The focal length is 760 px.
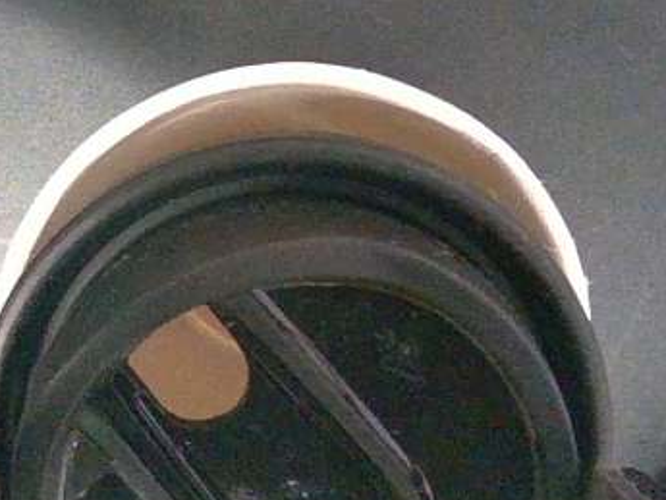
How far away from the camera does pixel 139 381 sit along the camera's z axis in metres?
0.091

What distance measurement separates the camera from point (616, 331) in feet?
0.769

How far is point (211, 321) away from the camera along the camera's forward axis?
9.0 centimetres

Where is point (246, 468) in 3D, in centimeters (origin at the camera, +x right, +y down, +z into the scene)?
(-1.1, 2.8, 9.6)

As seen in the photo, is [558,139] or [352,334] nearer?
[352,334]

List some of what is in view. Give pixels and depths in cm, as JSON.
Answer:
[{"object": "black lid", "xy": [288, 419], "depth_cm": 9.6}]

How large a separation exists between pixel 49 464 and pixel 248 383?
26mm

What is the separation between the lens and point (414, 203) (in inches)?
3.76

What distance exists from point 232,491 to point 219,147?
0.044 metres

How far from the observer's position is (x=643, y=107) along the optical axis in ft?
0.733

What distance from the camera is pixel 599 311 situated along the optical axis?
9.17 inches

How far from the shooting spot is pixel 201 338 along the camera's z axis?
0.299ft

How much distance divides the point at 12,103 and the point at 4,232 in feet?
0.122

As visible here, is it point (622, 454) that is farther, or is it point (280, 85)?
point (622, 454)

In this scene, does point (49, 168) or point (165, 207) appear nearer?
point (165, 207)

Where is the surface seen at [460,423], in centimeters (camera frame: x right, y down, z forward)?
(1.6, 2.2, 9.6)

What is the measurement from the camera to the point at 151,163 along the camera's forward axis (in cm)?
10.3

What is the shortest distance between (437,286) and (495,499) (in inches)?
1.20
